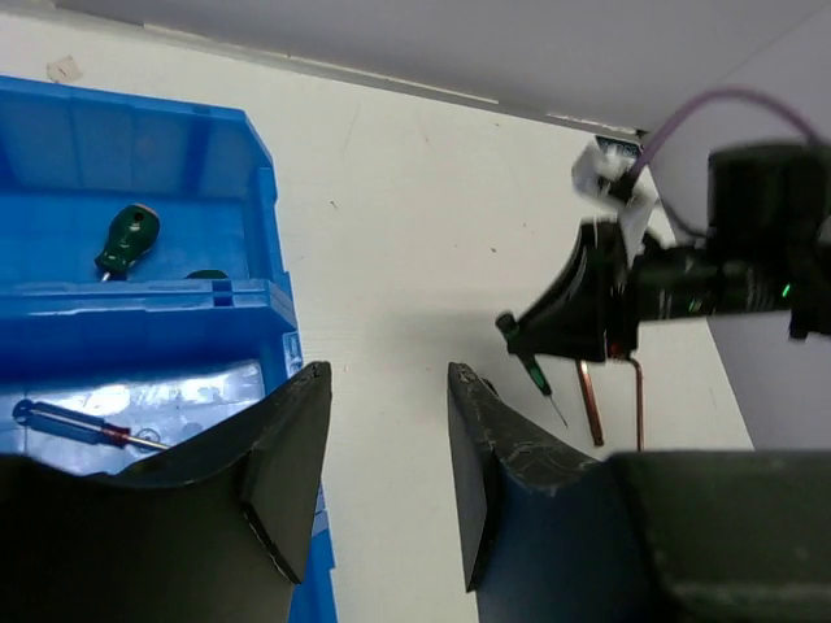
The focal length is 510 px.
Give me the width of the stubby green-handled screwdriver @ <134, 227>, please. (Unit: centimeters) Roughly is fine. 3 cm
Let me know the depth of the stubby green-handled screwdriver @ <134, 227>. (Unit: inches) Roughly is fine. 16 in
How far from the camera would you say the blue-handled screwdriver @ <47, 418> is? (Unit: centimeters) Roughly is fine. 36 cm
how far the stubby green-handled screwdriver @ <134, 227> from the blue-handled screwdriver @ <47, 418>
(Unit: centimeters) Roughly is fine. 15 cm
